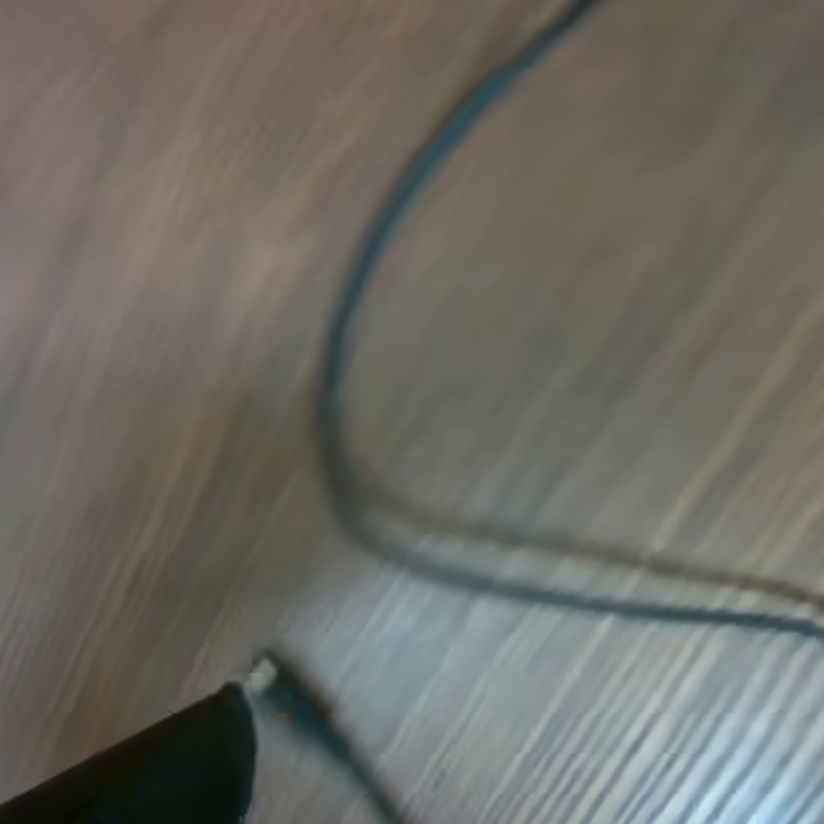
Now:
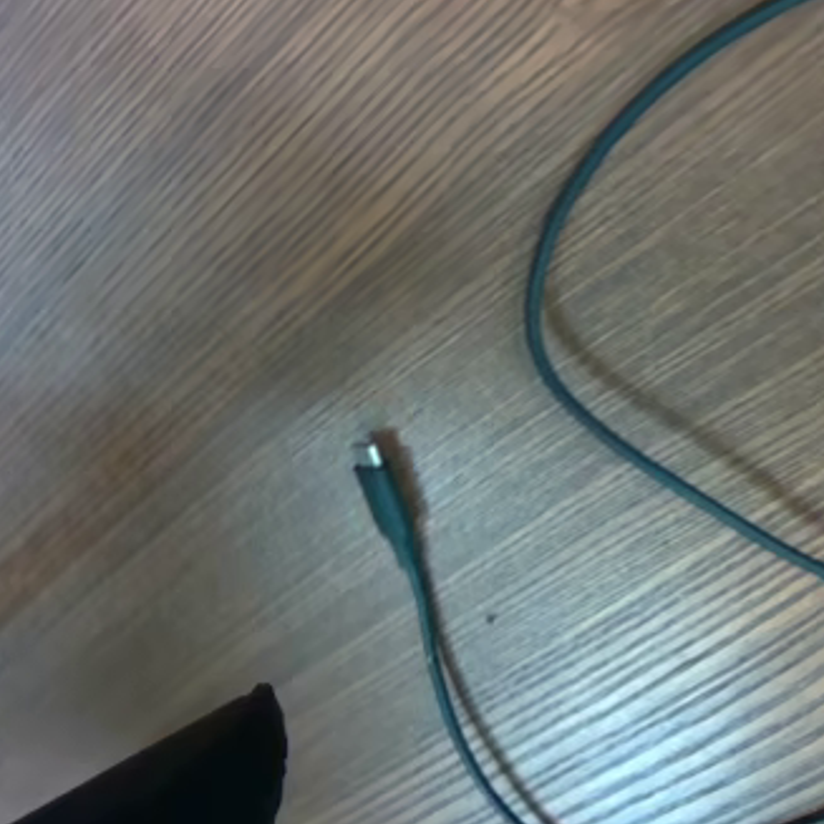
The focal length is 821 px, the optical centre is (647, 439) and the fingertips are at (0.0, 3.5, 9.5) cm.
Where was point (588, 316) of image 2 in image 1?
[401, 476]
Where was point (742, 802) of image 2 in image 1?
out of view
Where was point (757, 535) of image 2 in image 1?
[635, 608]
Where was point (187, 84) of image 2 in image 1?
out of view
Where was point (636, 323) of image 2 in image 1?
[443, 467]
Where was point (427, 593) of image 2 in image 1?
[367, 782]
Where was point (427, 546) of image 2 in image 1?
[350, 736]
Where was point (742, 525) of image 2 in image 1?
[617, 605]
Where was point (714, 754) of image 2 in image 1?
out of view
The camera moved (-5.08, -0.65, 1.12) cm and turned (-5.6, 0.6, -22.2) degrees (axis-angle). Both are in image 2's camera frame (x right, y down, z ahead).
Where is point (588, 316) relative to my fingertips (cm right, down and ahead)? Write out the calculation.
In image 1: (401, 476)
Lens distortion: small
Without the rotation = (401, 476) rotated by (5.6, -0.6, 22.2) degrees = (410, 299)
Shift in x = 410 − 588 = -178 px
Pixels from centre = 410 − 647 = -237 px
Depth = (focal length × move right − pixels from centre × move ahead) ÷ shift = (821 × (-5.08) − (-237) × 1.12) ÷ (-178) = (-4170.68 − (-265.44)) ÷ (-178) = -3905.24 ÷ (-178) = 21.9 cm
Right of the camera = (x − centre x) × depth ÷ focal length = (588 − 647) × 21.9 ÷ 821 = -1.6 cm
Down from the camera = (y − centre y) × depth ÷ focal length = (316 − 439) × 21.9 ÷ 821 = -3.3 cm
From the fingertips = (right, down, depth) − fingertips = (-1.6, -3.3, 21.9) − (0.0, 3.5, 9.5) = (-1.6, -6.8, 12.4) cm
Is that point where the fingertips would close? no
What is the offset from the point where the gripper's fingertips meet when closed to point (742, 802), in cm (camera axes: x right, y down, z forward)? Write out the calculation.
In image 1: out of view, so can't triangulate
Depth by eye ≈ 27.0 cm
Right of the camera = (x − centre x) × depth ÷ focal length = (742 − 647) × 27.0 ÷ 821 = 3.1 cm
Down from the camera = (y − centre y) × depth ÷ focal length = (802 − 439) × 27.0 ÷ 821 = 11.9 cm
From the fingertips = (right, down, depth) − fingertips = (3.1, 11.9, 27.0) − (0.0, 3.5, 9.5) = (3.1, 8.4, 17.5) cm
Is that point where the fingertips would close? no
